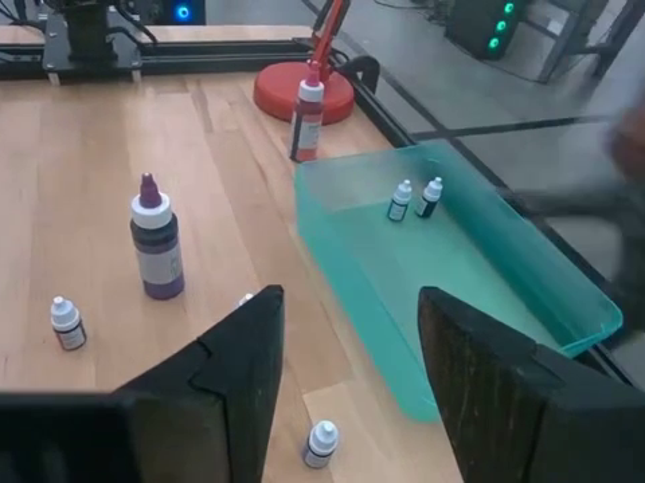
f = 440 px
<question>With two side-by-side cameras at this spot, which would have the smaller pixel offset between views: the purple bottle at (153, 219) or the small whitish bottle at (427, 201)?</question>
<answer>the small whitish bottle</answer>
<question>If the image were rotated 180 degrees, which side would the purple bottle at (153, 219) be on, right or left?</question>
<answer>right</answer>
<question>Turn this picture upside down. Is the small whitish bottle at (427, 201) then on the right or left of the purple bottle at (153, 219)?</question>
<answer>left</answer>
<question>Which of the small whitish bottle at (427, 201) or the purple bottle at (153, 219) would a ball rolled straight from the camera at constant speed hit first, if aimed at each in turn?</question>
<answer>the purple bottle</answer>
